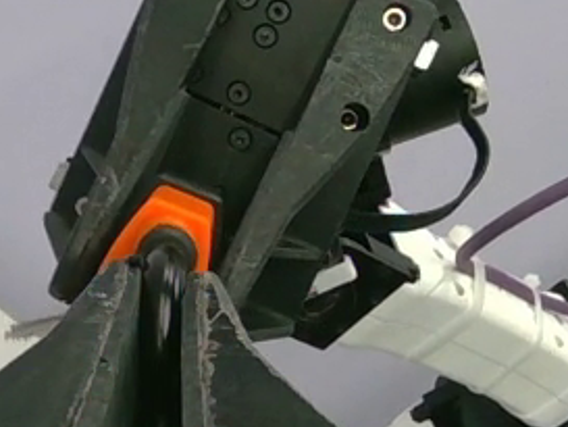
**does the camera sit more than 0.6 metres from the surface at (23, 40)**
Yes.

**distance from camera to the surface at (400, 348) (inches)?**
Roughly 17.5 inches from the viewpoint.

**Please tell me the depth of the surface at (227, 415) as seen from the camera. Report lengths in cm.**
It's 8.6 centimetres away.

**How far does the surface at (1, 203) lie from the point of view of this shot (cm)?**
89.0 centimetres, roughly.

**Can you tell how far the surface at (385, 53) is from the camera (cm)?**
24.3 centimetres, roughly.

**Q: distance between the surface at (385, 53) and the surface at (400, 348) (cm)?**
Straight line: 22.9 centimetres.

